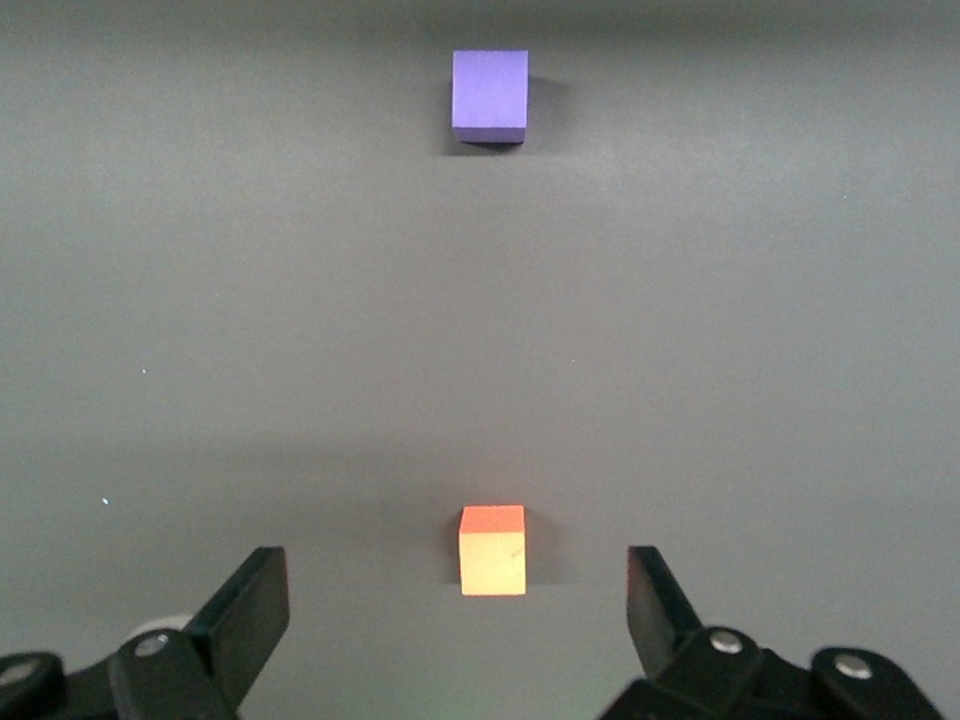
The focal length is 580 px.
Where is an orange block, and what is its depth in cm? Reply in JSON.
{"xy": [492, 548], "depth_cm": 53.2}
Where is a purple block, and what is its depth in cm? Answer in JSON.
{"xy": [492, 95], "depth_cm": 47.6}
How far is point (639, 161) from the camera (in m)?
0.530
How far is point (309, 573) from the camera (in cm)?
60.9
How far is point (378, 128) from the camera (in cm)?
53.6
